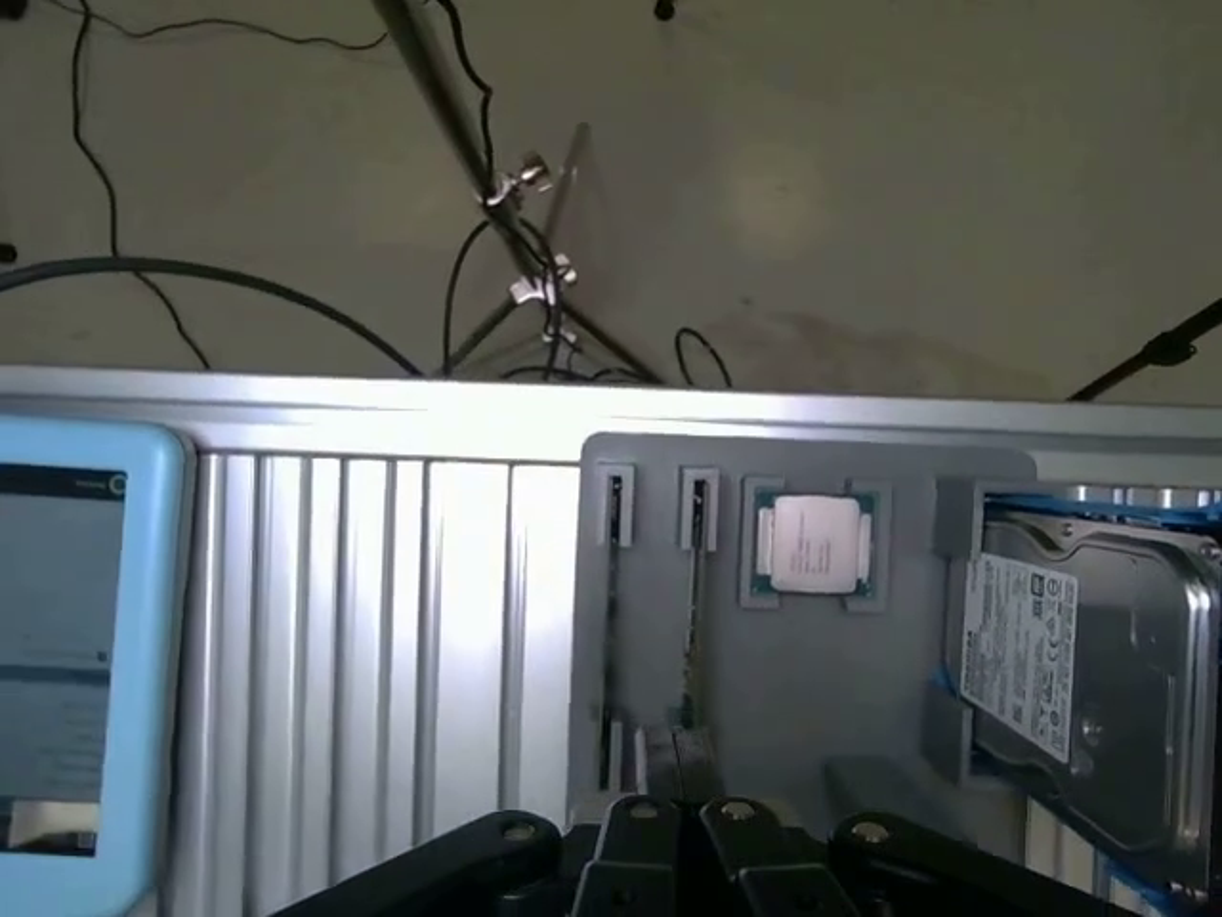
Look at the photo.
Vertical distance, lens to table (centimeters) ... 34.7
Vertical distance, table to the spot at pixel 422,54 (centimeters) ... 1.6
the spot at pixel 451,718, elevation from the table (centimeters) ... 0.0
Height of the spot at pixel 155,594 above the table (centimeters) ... 3.2
